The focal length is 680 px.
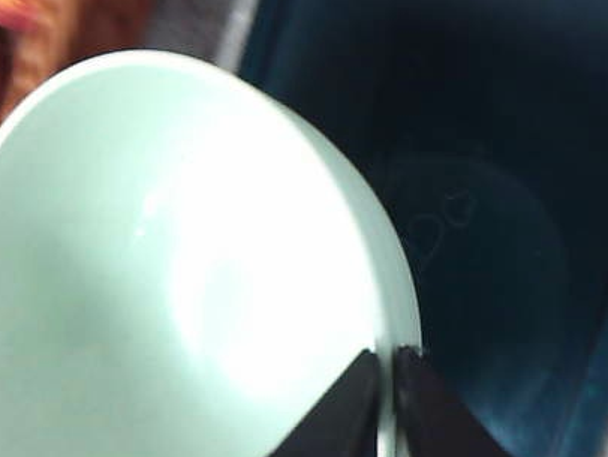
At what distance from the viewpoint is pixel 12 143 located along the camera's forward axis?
168 mm

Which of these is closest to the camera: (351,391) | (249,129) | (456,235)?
(351,391)

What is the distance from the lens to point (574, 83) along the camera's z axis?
18.8 cm

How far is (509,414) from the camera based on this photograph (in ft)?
0.643

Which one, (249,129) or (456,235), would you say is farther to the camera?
(456,235)

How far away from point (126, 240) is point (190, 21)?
109 mm

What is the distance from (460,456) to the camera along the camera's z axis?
0.084m

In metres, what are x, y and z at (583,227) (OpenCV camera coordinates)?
(0.079, 0.000, 0.186)

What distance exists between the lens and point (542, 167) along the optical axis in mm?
192

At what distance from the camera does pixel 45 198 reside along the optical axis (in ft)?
0.600

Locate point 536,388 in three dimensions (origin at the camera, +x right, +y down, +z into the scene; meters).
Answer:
(0.067, 0.047, 0.192)

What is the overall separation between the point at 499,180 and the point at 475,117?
0.021 m

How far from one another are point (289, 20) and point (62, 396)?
0.140m

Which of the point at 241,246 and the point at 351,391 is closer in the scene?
the point at 351,391

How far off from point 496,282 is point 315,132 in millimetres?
93

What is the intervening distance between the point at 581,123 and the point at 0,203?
156 mm

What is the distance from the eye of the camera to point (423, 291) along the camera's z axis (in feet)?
0.691

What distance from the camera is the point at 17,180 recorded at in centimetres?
17.7

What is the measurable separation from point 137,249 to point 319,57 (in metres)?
0.090

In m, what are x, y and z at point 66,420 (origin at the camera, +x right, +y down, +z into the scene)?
(-0.062, 0.051, 0.192)

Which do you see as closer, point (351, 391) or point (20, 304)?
point (351, 391)

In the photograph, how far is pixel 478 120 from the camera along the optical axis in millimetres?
203

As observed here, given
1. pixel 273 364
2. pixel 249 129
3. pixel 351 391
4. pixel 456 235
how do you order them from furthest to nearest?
1. pixel 456 235
2. pixel 273 364
3. pixel 249 129
4. pixel 351 391
